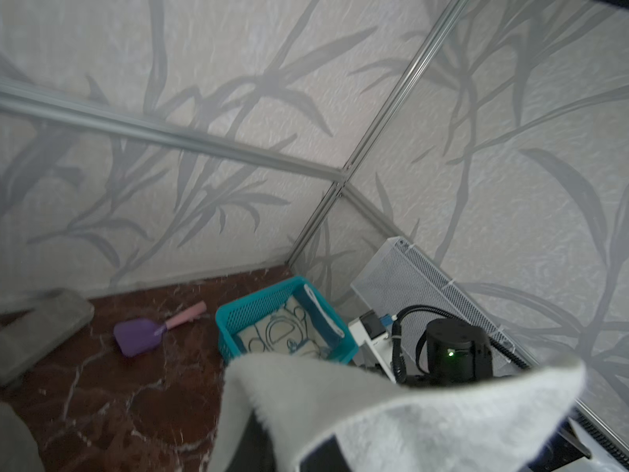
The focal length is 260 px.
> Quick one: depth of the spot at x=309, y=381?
Depth: 3.3 inches.
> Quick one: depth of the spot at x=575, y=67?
Depth: 23.4 inches.
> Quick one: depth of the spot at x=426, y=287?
Depth: 28.9 inches.
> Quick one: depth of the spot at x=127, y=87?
Depth: 14.8 inches.
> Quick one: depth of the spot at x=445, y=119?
Depth: 29.1 inches.
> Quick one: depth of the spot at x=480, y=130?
Depth: 27.4 inches.
